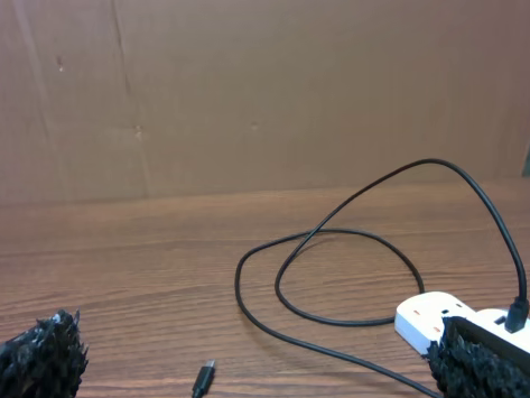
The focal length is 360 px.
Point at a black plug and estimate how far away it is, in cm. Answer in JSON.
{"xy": [519, 308], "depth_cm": 25.1}
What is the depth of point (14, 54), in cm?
55.3
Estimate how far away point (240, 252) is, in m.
0.473
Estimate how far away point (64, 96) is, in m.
0.581
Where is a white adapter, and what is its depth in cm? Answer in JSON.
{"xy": [421, 312], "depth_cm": 32.5}
